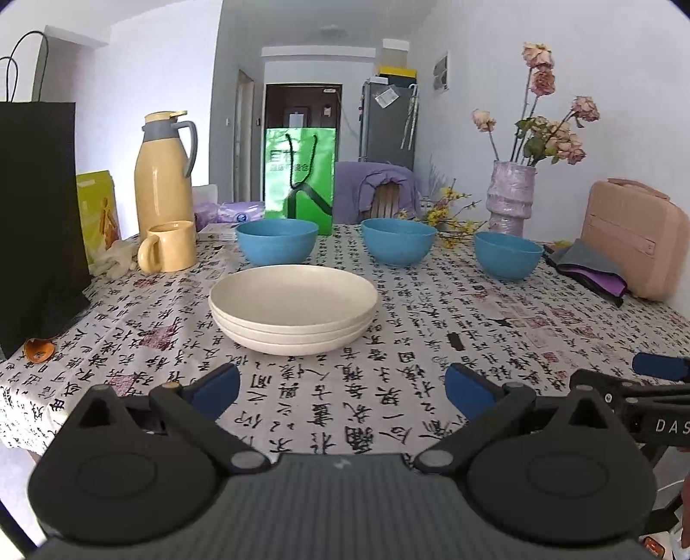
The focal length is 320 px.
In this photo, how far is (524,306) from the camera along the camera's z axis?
1.509 ft

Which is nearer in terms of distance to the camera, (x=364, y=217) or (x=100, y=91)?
(x=364, y=217)

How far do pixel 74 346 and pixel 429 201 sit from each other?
2387 millimetres

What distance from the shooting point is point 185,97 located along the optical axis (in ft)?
7.68

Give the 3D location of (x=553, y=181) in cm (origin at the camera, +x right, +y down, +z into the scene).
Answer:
(82.6, -41.6, 102.2)

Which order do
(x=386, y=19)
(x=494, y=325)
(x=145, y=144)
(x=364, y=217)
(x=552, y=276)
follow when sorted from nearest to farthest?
(x=494, y=325), (x=145, y=144), (x=552, y=276), (x=364, y=217), (x=386, y=19)

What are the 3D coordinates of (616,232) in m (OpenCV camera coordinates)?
(0.661, -0.131, 0.563)

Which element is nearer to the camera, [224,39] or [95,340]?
[95,340]

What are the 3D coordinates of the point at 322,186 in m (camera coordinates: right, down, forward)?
(-0.050, -0.245, 0.763)

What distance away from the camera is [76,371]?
9.55 inches

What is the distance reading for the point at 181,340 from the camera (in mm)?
323

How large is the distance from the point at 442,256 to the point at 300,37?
431.3 cm

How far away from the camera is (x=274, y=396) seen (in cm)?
26.5

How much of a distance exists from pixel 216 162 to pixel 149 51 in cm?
147.1

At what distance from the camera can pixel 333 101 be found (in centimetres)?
439.0

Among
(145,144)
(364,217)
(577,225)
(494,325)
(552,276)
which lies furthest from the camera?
(364,217)

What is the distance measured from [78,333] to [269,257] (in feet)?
1.05

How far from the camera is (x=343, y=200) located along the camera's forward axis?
1404mm

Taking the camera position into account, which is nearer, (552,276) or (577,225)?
(552,276)

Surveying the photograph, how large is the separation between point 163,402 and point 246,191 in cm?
450.3

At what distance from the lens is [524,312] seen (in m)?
0.44

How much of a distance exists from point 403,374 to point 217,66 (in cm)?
324.1

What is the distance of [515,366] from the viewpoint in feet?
1.02
